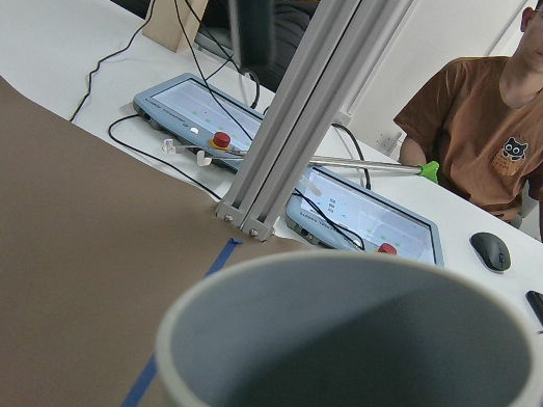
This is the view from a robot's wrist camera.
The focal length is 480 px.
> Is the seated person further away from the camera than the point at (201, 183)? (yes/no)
Yes
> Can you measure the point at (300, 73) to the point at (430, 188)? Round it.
Approximately 82cm
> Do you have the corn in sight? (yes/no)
No
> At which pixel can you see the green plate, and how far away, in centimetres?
Green plate not found
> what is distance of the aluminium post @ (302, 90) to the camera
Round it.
Approximately 45cm
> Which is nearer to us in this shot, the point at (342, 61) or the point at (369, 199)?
The point at (342, 61)
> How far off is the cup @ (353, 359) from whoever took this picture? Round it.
Approximately 15cm
